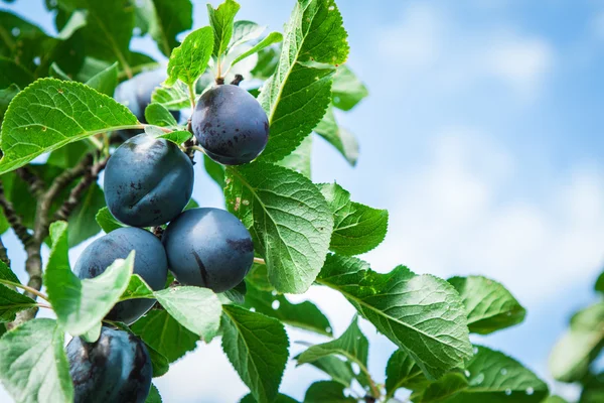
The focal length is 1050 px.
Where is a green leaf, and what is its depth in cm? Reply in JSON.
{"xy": [406, 311], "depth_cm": 50.4}
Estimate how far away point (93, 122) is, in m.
0.479
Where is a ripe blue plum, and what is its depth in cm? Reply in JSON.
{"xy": [142, 266], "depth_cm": 45.8}
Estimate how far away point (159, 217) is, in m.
0.478
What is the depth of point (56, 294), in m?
0.409
